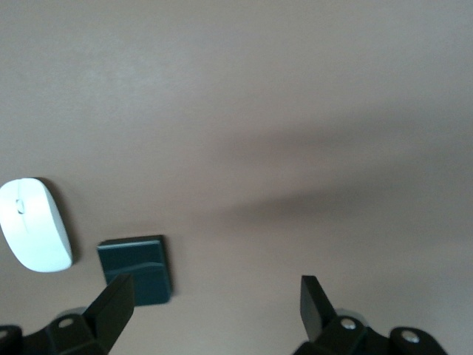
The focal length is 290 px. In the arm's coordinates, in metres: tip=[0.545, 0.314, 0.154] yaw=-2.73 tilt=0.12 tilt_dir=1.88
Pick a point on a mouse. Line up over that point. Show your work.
Mouse: pixel (33, 225)
Spot straight below the gripper: (228, 199)
Gap right in the picture ≈ -0.209 m
Gap up in the picture ≈ -0.021 m
Picture right, in the arm's axes = (cos(yaw), sin(yaw)) = (cos(-2.73), sin(-2.73)) = (-0.916, -0.400)
Picture up, in the arm's axes = (-sin(yaw), cos(yaw)) = (0.400, -0.916)
Move = gap right × picture right + gap up × picture up = -0.209 × (-0.916, -0.400) + (-0.021) × (0.400, -0.916) = (0.183, 0.103) m
Target = tip + move = (0.545, 0.314) + (0.183, 0.103) = (0.728, 0.417) m
Length of the move = √(0.183² + 0.103²) = 0.210 m
Lined up already (within 0.02 m)? 0.210 ≥ 0.02, so no
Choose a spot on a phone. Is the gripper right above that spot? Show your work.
Phone: pixel (137, 267)
Spot straight below the gripper: (228, 199)
Gap right in the picture ≈ -0.105 m
Gap up in the picture ≈ -0.076 m
Picture right, in the arm's axes = (cos(yaw), sin(yaw)) = (cos(-2.73), sin(-2.73)) = (-0.916, -0.400)
Picture up, in the arm's axes = (-sin(yaw), cos(yaw)) = (0.400, -0.916)
Move = gap right × picture right + gap up × picture up = -0.105 × (-0.916, -0.400) + (-0.076) × (0.400, -0.916) = (0.066, 0.112) m
Target = tip + move = (0.545, 0.314) + (0.066, 0.112) = (0.611, 0.426) m
Length of the move = √(0.066² + 0.112²) = 0.130 m
Lined up (within 0.02 m)? 0.130 ≥ 0.02, so no
